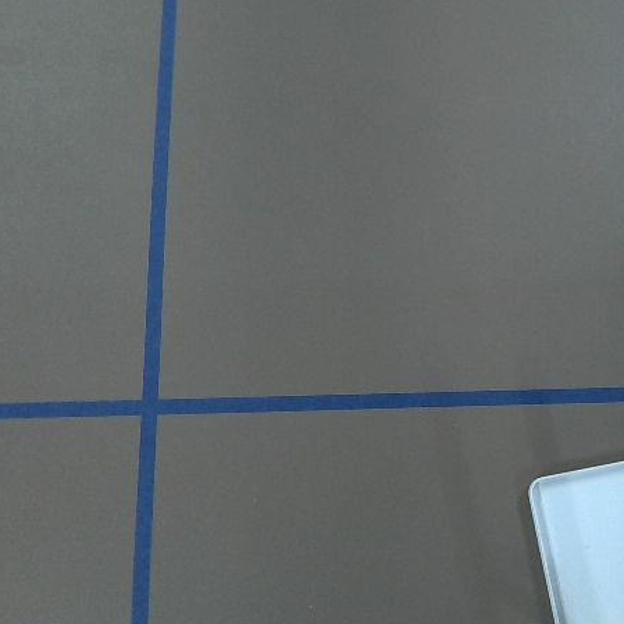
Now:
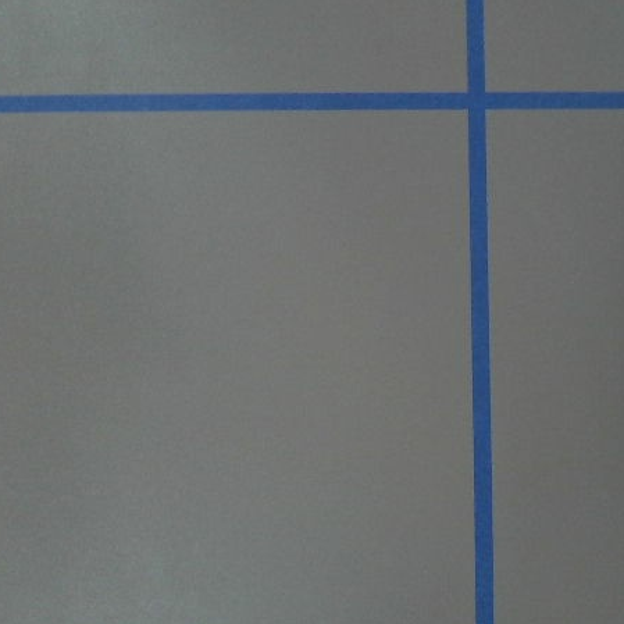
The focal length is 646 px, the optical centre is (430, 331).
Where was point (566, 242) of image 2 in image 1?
[224, 534]
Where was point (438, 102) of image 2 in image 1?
[116, 409]
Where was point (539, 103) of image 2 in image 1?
[206, 408]
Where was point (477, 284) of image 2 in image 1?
[141, 576]
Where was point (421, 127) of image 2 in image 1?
[100, 432]
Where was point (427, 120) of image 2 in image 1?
[105, 425]
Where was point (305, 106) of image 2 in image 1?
out of view
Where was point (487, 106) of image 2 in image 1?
[157, 412]
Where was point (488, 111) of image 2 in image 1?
[158, 416]
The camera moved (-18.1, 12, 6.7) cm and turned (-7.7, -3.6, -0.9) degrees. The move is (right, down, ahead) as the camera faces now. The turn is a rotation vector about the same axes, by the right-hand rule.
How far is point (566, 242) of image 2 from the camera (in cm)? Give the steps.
Match in image 1: (224, 534)
Lens distortion: small
Without the rotation = (224, 534) rotated by (7.7, 3.6, 0.9) degrees = (271, 437)
Parallax in x = 271 − 566 = -295 px
Pixels from centre = 271 − 430 = -159 px
Depth = (focal length × move right − pixels from centre × move ahead) / parallax = (646 × (-18.1) − (-159) × 6.7) / (-295) = (-11692.6 − (-1065.3)) / (-295) = -10627.3 / (-295) = 36.0 cm
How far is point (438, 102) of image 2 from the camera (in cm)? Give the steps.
Match in image 1: (116, 409)
Lens distortion: small
Without the rotation = (116, 409) rotated by (7.7, 3.6, 0.9) degrees = (166, 316)
Parallax in x = 166 − 438 = -272 px
Pixels from centre = 166 − 430 = -264 px
Depth = (focal length × move right − pixels from centre × move ahead) / parallax = (646 × (-18.1) − (-264) × 6.7) / (-272) = (-11692.6 − (-1768.8)) / (-272) = -9923.8 / (-272) = 36.5 cm
